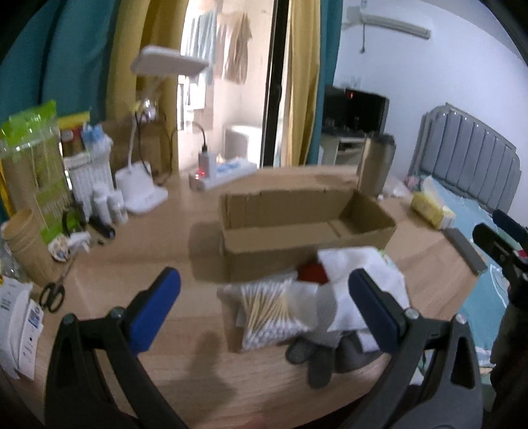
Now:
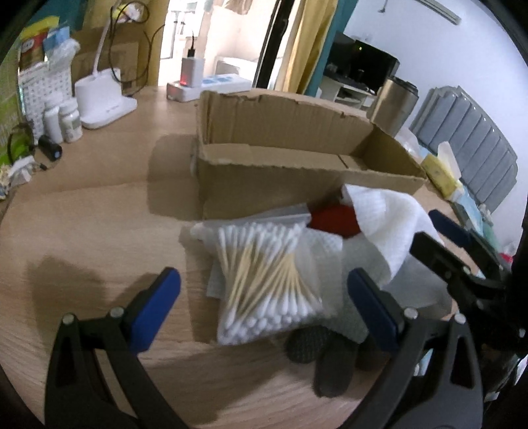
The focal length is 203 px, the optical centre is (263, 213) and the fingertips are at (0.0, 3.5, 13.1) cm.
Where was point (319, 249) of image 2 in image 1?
[302, 293]
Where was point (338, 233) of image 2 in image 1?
[316, 281]
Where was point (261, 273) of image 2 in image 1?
[265, 309]
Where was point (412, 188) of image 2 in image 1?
[385, 238]
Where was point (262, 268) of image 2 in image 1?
[265, 306]
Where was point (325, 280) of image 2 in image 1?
[305, 310]
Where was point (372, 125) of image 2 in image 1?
[351, 191]
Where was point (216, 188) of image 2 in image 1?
[238, 265]
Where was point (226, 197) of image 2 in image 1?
[244, 268]
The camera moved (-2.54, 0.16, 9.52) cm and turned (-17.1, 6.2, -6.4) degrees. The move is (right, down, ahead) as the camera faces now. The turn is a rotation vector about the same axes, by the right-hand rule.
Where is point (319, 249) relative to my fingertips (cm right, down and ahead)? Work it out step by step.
In image 1: (302, 293)
Lens distortion: small
Corrected for the turn = (302, 293) rotated by (17.1, -6.2, 6.4) degrees = (272, 230)
Shift in x = 272 - 319 = -47 px
Pixels from centre = 272 - 263 = 9 px
Depth = (focal length * move right - pixels from centre * move ahead) / shift = (203 * (-2.54) - 9 * 9.52) / (-47) = (-515.62 - 85.68) / (-47) = -601.3 / (-47) = 12.8 cm
Right of the camera ≈ 3.7 cm
Down from the camera ≈ 2.4 cm
Offset = (right, down, depth) - fingertips = (3.7, 2.4, 12.8) - (0.0, 3.5, 13.1) = (3.7, -1.1, -0.3) cm
Would the fingertips close on that exact spot? maybe
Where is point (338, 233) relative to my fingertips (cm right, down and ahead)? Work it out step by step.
In image 1: (316, 281)
Lens distortion: small
Corrected for the turn = (316, 281) rotated by (17.1, -6.2, 6.4) degrees = (287, 221)
Shift in x = 287 - 338 = -51 px
Pixels from centre = 287 - 263 = 24 px
Depth = (focal length * move right - pixels from centre * move ahead) / shift = (203 * (-2.54) - 24 * 9.52) / (-51) = (-515.62 - 228.48) / (-51) = -744.1 / (-51) = 14.6 cm
Right of the camera ≈ 5.7 cm
Down from the camera ≈ 1.5 cm
Offset = (right, down, depth) - fingertips = (5.7, 1.5, 14.6) - (0.0, 3.5, 13.1) = (5.7, -2.0, 1.5) cm
Would the fingertips close on that exact spot? no
